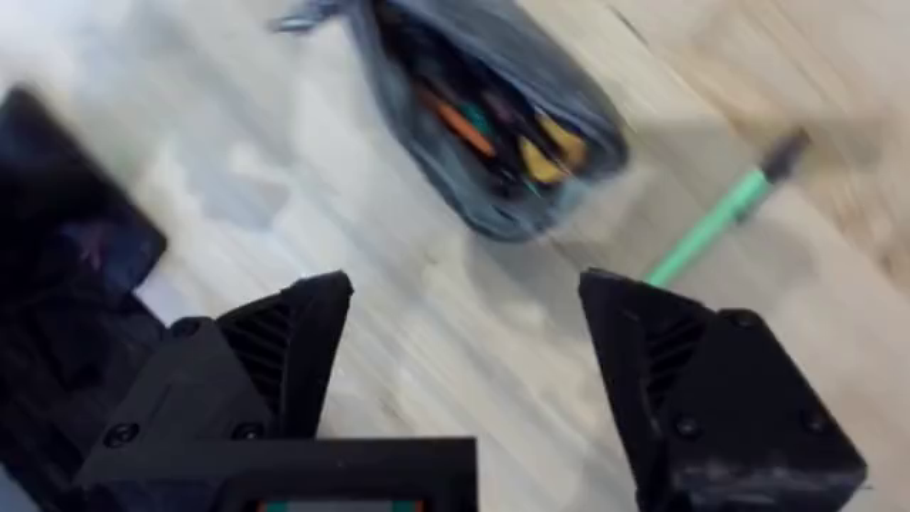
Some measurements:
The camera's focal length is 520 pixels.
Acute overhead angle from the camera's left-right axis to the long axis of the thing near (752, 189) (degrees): 52°
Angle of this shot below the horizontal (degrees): 69°
